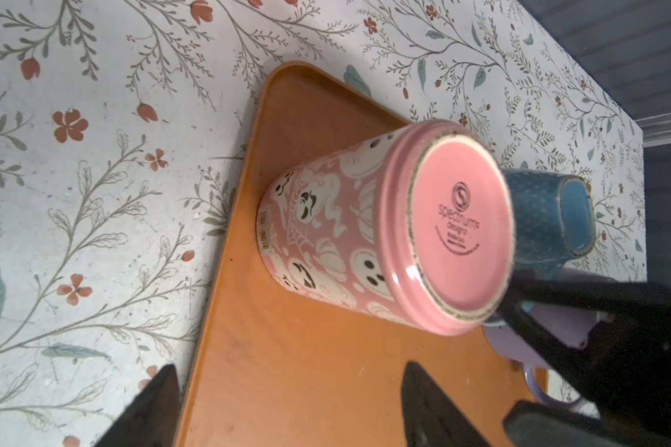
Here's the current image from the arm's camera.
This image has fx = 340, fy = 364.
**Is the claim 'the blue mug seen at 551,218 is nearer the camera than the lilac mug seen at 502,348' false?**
No

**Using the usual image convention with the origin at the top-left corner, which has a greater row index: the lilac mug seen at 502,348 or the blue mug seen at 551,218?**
The lilac mug

